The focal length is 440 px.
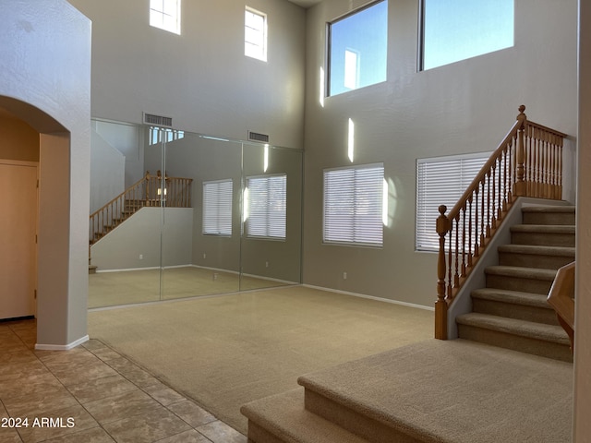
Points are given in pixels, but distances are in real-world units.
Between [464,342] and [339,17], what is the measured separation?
6531 millimetres

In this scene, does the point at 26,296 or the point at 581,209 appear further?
the point at 26,296

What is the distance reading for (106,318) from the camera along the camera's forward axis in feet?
18.9

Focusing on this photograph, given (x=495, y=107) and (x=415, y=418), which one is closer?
(x=415, y=418)

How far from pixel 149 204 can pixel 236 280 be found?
2.13m

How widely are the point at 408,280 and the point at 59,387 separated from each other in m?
4.99

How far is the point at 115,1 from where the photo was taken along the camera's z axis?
251 inches

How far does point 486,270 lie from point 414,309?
245 centimetres

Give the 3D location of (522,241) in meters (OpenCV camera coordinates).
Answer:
(2.37, 0.21, 4.58)

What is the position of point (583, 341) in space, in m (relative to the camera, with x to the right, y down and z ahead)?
(0.69, 0.29, 1.05)

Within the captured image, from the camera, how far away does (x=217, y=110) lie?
24.5ft

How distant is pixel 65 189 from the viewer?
4395 mm

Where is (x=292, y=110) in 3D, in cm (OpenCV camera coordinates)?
(-6, -217, 854)

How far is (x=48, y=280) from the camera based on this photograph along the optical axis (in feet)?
14.5

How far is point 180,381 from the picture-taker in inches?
141

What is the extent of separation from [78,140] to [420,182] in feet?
15.5

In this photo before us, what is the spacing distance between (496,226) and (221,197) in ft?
14.8

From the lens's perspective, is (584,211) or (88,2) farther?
(88,2)

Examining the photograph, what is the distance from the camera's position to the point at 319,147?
8.38 m

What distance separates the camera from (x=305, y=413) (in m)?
2.77

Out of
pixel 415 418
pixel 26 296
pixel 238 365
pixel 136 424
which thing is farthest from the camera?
pixel 26 296

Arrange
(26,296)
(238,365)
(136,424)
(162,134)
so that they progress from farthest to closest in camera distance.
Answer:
1. (162,134)
2. (26,296)
3. (238,365)
4. (136,424)

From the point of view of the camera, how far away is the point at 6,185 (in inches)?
214
